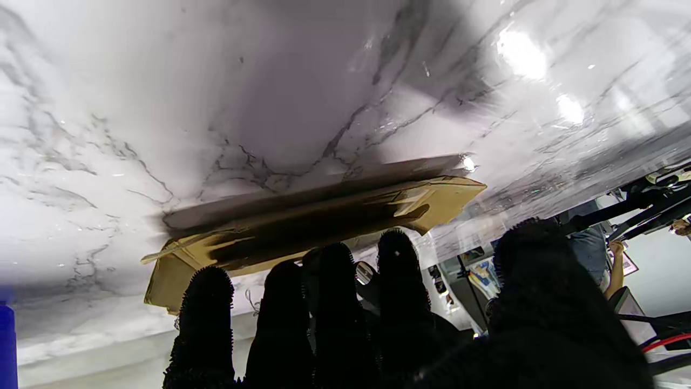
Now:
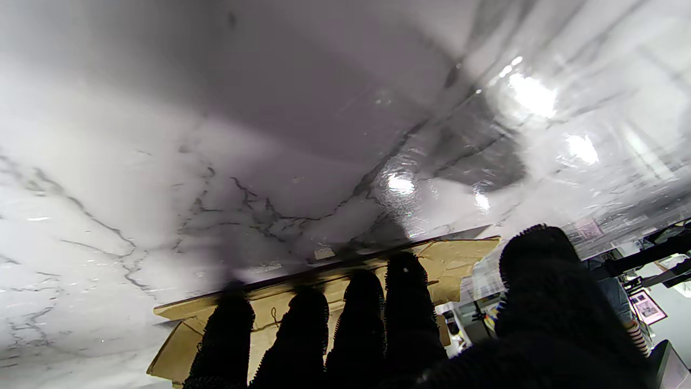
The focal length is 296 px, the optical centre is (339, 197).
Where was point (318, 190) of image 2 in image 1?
[297, 153]
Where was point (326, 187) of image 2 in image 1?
[303, 151]
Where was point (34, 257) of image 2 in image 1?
[107, 203]
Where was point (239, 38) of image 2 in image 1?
[246, 67]
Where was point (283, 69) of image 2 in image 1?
[270, 81]
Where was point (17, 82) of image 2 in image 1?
[127, 96]
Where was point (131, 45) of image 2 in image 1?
[189, 75]
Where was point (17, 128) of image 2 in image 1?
[121, 120]
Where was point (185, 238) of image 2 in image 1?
[207, 189]
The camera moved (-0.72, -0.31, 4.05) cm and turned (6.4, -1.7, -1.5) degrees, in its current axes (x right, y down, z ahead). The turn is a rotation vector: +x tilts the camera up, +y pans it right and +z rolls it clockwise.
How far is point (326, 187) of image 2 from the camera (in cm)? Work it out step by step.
Same point in image 1: (303, 151)
Lens distortion: small
Without the rotation = (303, 151) rotated by (-6.4, 1.7, 1.5) degrees = (313, 184)
Shift in x = 313 - 326 = -13 px
Pixels from centre = 313 - 339 = -26 px
Depth = (focal length * move right - pixels from centre * move ahead) / shift = (296 * (-0.72) - (-26) * 4.05) / (-13) = (-213.12 - (-105.3)) / (-13) = -107.82 / (-13) = 8.3 cm
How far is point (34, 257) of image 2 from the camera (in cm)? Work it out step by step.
Same point in image 1: (107, 203)
Lens distortion: small
Without the rotation = (107, 203) rotated by (-6.4, 1.7, 1.5) degrees = (119, 230)
Shift in x = 119 - 34 = 85 px
Pixels from centre = 119 - 339 = -220 px
Depth = (focal length * move right - pixels from centre * move ahead) / shift = (296 * (-0.72) - (-220) * 4.05) / 85 = (-213.12 - (-891)) / 85 = 677.88 / 85 = 8.0 cm
